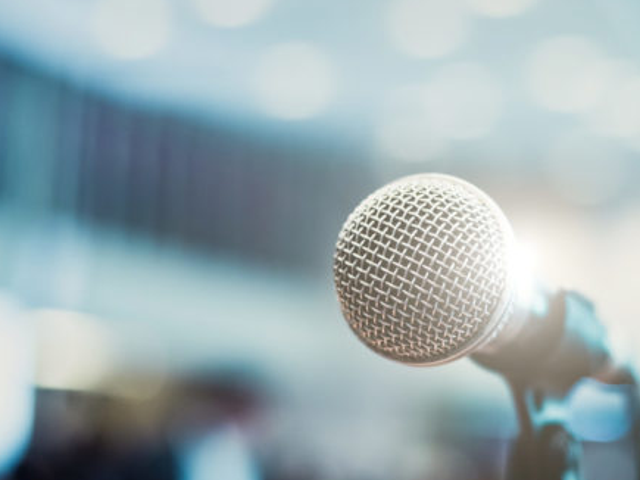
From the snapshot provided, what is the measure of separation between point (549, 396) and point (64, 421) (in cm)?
1117

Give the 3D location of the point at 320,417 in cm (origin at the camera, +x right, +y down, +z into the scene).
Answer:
(0, 238, 1613)

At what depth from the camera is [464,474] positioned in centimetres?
1020

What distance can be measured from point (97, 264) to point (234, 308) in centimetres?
269

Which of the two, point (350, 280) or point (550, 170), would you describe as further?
point (550, 170)

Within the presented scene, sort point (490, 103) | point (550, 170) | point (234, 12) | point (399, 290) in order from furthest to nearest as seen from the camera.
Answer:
point (550, 170), point (490, 103), point (234, 12), point (399, 290)

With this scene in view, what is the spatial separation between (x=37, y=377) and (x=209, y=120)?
126 inches

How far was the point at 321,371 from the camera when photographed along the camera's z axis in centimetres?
1628

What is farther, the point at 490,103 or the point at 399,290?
the point at 490,103

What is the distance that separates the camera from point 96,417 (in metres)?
12.3

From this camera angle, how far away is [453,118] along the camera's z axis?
1160 cm

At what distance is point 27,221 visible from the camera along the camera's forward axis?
10.6 metres

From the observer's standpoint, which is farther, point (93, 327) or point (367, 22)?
point (93, 327)

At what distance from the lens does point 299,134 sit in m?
13.2

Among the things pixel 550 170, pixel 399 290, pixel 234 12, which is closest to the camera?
pixel 399 290

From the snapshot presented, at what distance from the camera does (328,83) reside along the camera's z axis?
10953 millimetres

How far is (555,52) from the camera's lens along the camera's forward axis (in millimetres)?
9516

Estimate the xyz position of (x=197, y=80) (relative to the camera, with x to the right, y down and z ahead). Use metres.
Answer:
(-1.13, -1.47, 10.98)

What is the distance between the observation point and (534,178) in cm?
1438

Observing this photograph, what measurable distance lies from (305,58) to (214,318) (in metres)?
4.19

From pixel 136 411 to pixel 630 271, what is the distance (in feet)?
20.1

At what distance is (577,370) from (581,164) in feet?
41.2

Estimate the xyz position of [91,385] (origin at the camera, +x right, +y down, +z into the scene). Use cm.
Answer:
(-234, 149, 1229)
